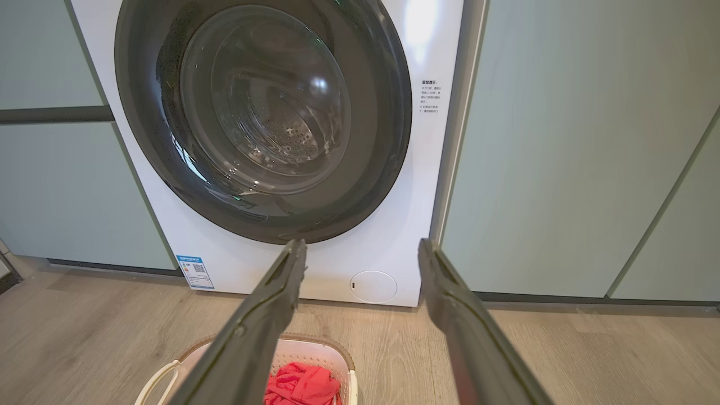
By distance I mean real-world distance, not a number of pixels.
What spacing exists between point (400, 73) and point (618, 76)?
0.36 metres

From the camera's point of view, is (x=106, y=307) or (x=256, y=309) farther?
(x=106, y=307)

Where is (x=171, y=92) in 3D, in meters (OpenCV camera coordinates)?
(-0.322, -0.186, 0.473)

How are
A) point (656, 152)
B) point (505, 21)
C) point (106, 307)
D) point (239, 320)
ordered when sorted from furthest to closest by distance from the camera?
point (106, 307) → point (656, 152) → point (505, 21) → point (239, 320)

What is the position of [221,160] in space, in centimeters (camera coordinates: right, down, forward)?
(-26.7, -7.8, 54.3)

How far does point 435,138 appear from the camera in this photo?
18.68 inches

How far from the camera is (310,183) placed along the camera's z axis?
0.53m

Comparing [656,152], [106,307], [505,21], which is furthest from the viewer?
[106,307]

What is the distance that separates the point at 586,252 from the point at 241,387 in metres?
0.74

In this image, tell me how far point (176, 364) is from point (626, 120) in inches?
33.15

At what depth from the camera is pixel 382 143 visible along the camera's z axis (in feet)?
1.49

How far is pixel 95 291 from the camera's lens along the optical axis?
767mm

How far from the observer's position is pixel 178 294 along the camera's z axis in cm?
76.0

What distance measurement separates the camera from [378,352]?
61.3 centimetres

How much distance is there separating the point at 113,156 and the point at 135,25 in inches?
11.05

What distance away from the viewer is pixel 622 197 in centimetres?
52.0

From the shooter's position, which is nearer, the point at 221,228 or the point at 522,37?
the point at 522,37

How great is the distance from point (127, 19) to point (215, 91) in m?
0.15

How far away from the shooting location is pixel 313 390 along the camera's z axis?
452 mm

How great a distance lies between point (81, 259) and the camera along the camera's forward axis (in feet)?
2.44

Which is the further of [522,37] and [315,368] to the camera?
[315,368]

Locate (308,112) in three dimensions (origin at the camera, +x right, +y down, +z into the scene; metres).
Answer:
(-0.087, -0.155, 0.491)

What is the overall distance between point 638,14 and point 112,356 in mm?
1173
